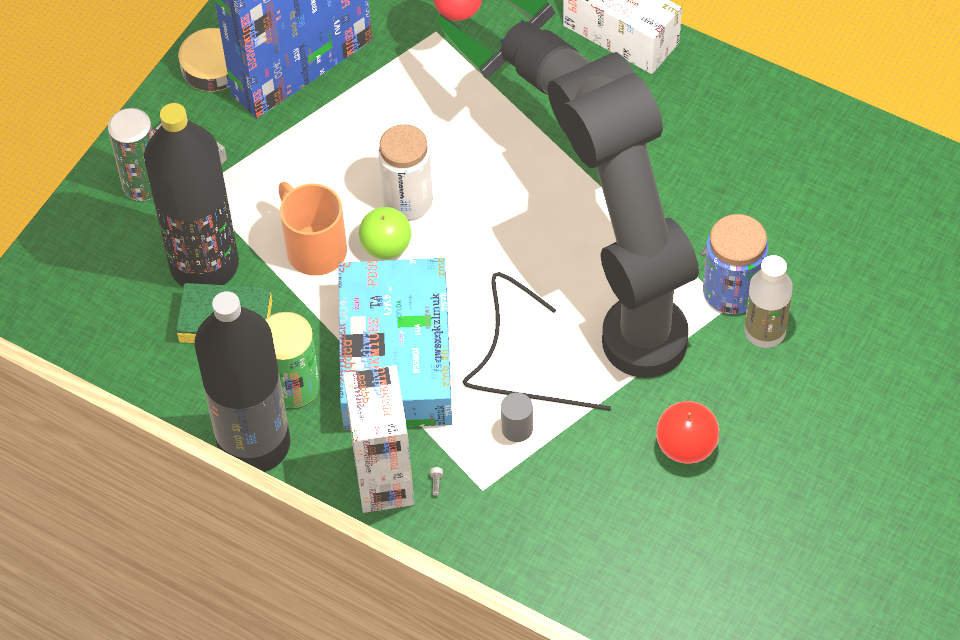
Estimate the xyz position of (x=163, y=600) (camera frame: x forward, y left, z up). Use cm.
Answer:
(312.5, 39.2, -34.8)

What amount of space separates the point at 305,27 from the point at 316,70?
0.097 metres

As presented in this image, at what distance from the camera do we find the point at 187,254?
308.1 cm

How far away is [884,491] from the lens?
9.771 ft

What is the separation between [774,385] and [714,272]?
156 mm

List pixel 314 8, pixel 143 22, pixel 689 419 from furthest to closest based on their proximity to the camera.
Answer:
pixel 143 22, pixel 314 8, pixel 689 419

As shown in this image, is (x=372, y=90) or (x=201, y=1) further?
(x=201, y=1)

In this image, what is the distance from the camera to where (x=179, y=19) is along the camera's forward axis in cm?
428.6

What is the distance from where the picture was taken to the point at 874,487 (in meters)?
2.981

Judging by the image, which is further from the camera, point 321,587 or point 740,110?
point 740,110

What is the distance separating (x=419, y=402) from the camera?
9.812 ft

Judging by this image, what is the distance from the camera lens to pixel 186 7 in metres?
4.299

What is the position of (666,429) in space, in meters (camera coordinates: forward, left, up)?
(2.963, -0.219, -0.129)

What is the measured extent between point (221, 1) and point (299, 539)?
76.4 cm

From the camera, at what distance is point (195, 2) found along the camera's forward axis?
14.124 feet

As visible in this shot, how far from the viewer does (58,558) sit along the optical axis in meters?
3.215

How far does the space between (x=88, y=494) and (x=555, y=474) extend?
1.812ft

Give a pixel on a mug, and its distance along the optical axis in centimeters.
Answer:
[312,228], 319.3 centimeters
